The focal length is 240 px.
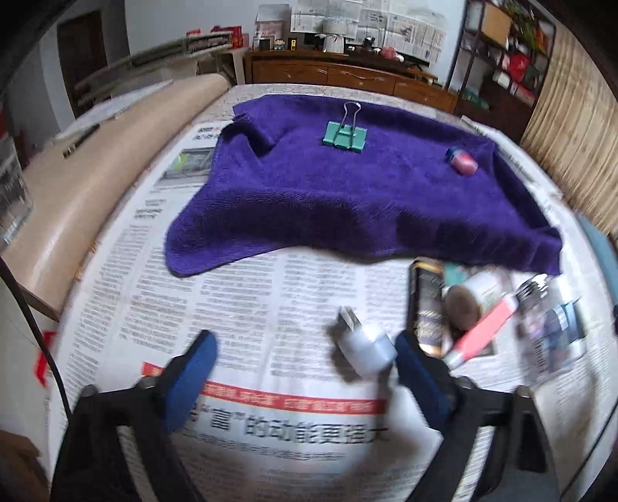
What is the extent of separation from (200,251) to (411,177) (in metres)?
0.20

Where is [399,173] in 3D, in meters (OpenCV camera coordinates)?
(0.090, -0.091, 0.202)

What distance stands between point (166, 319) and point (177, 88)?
406 mm

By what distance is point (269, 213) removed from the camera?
133mm

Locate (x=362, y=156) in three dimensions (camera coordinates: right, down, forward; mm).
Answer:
(57, -112, 212)

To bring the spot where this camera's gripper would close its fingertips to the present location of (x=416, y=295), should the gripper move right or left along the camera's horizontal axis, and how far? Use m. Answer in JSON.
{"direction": "right", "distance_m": 0.066}

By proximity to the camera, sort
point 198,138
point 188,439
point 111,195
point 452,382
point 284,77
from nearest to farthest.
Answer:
point 452,382 → point 188,439 → point 111,195 → point 198,138 → point 284,77

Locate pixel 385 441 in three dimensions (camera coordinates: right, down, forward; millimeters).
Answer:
(40, 87, 92)

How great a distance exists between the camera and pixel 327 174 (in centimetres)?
19.2

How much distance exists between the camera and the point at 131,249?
0.15 m

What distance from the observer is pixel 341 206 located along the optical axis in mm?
127

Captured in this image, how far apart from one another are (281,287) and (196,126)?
0.933 feet

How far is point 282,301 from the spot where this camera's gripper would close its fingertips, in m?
0.02

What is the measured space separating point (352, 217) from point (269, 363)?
9.0cm

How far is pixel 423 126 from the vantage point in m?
0.25

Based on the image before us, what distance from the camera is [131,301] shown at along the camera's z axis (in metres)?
0.12

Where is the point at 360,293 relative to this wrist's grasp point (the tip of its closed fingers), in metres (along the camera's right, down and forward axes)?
(0.032, -0.020, 0.006)

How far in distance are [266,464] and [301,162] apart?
0.22 metres

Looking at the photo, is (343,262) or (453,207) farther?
(453,207)

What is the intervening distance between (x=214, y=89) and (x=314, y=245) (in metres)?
0.40

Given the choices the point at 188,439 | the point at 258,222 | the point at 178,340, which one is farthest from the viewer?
the point at 258,222

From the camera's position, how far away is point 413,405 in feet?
0.33

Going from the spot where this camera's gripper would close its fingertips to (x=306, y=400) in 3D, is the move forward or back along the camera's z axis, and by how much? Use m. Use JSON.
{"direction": "back", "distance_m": 0.027}

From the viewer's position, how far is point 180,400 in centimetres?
6.5

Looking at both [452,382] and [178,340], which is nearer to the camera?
[452,382]

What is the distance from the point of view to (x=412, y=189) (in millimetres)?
190

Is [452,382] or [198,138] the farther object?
[198,138]
